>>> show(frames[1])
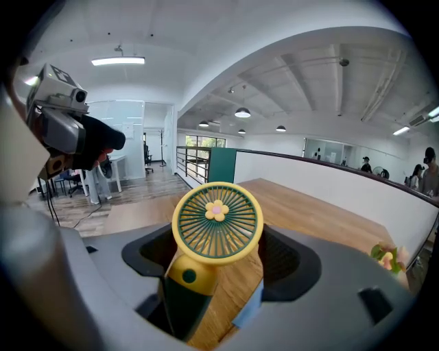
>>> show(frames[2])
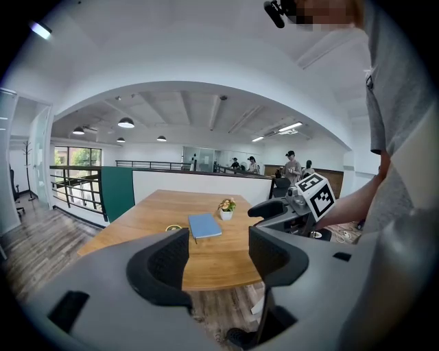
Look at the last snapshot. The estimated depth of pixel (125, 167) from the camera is 1.04 metres.
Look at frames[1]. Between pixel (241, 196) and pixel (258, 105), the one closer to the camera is pixel (241, 196).
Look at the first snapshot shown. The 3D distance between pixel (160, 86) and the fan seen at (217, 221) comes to 4.10 metres.
